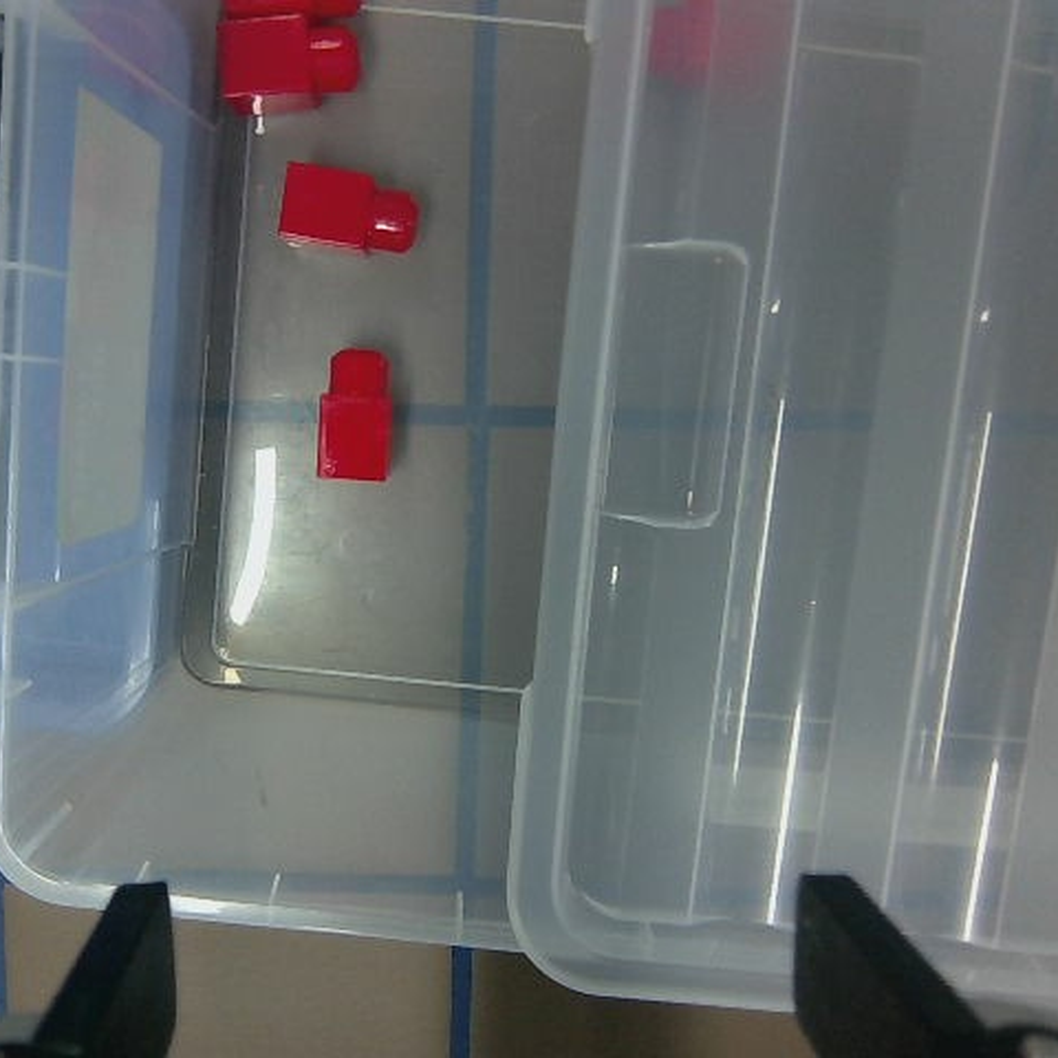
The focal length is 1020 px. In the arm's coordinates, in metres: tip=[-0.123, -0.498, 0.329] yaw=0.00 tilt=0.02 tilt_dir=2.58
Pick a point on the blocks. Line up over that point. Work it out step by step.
Blocks: at (353, 417)
Spot straight below the gripper: (440, 584)
Error right in the picture: about -0.036 m
Error up in the picture: about 0.079 m
Picture right, in the arm's axes = (cos(yaw), sin(yaw)) = (cos(0.00), sin(0.00)) = (1.000, 0.000)
Picture up, in the arm's axes = (-sin(yaw), cos(yaw)) = (0.000, 1.000)
Move = error right * picture right + error up * picture up = -0.036 * (1.000, 0.000) + 0.079 * (0.000, 1.000) = (-0.036, 0.079) m
Goal = tip + move = (-0.123, -0.498) + (-0.036, 0.079) = (-0.159, -0.419) m
Distance to move = sqrt((-0.036)^2 + 0.079^2) = 0.087 m
Lined up before moving (within 0.02 m)? 0.087 >= 0.02, so no
